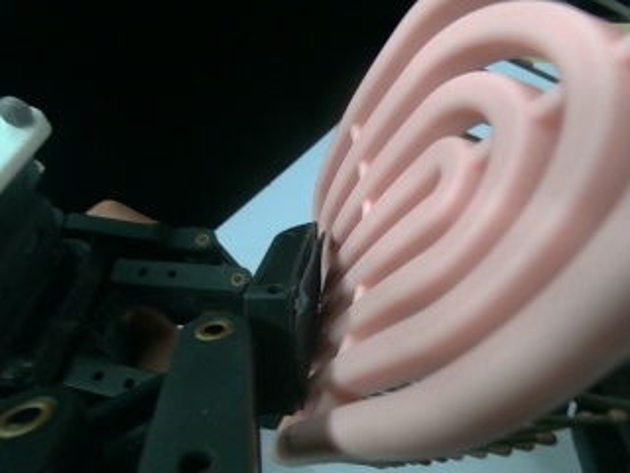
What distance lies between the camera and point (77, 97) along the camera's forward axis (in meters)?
0.896

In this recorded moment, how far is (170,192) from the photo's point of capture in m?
1.051

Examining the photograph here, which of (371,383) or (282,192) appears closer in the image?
(371,383)

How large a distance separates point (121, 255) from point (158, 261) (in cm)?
1.3

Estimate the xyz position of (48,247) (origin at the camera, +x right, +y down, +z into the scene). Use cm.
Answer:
(-8.8, 0.4, 15.0)

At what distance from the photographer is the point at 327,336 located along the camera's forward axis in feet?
0.297

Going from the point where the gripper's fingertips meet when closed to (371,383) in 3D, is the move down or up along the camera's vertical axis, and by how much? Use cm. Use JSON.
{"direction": "down", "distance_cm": 2.1}

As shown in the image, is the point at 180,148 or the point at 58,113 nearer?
the point at 58,113

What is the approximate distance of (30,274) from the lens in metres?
0.144

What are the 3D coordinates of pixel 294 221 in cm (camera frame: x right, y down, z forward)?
(-1.9, -1.4, 41.6)

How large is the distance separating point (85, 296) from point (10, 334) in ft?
0.071

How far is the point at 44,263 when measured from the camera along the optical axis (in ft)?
0.487

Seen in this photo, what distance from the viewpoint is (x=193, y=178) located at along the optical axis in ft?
3.480

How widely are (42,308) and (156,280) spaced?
3.4 centimetres

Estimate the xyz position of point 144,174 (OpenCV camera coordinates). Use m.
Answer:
(-0.383, -0.141, 1.010)

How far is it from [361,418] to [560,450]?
16.4 centimetres

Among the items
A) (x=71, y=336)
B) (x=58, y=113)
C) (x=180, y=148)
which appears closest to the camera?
(x=71, y=336)

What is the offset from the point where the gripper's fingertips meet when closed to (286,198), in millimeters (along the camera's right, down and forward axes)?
(-48, -46, 341)

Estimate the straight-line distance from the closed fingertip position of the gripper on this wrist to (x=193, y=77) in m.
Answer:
0.973

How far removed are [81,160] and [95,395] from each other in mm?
936

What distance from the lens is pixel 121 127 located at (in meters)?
0.952

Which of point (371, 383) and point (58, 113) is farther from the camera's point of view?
point (58, 113)

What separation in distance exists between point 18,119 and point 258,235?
1.022ft

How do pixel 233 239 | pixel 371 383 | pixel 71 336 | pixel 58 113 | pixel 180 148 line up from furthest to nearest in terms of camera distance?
pixel 180 148 > pixel 58 113 > pixel 233 239 > pixel 71 336 > pixel 371 383

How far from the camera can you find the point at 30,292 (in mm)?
144

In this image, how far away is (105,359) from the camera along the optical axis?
0.473 feet
